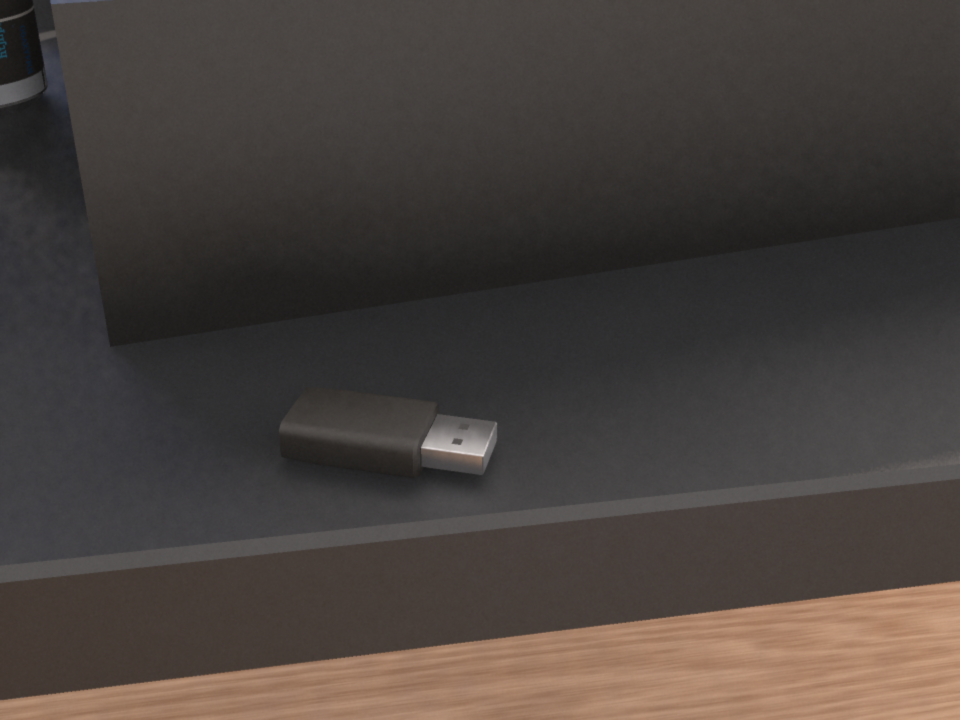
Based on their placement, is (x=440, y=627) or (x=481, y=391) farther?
(x=481, y=391)

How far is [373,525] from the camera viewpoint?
20.0 centimetres

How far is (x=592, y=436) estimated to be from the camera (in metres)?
0.23

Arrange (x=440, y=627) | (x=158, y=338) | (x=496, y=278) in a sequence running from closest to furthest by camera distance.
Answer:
(x=440, y=627), (x=158, y=338), (x=496, y=278)

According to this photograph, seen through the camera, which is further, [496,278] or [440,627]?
[496,278]

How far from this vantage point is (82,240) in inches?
12.06

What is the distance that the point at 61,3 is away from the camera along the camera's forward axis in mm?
219

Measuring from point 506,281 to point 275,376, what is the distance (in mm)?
68

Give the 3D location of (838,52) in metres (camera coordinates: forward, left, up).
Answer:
(0.285, -0.090, 0.077)

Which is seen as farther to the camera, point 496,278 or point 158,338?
point 496,278

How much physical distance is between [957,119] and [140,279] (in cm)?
21.8

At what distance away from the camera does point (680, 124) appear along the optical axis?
279 millimetres

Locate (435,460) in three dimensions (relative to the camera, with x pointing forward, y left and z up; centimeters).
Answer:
(21.0, 0.8, -1.9)

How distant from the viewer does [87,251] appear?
0.30 m

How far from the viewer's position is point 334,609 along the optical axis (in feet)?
0.67

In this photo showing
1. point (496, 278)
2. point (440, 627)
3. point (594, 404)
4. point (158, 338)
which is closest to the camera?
point (440, 627)

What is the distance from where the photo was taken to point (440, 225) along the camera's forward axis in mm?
269

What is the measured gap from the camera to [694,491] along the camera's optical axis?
20.9cm

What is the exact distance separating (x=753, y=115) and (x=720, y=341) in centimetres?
6.4

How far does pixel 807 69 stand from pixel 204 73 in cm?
14.8

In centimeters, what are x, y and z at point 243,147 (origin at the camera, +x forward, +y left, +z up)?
(24.4, 5.1, 4.6)

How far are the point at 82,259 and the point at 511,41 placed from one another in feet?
0.41

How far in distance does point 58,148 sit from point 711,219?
21.4cm
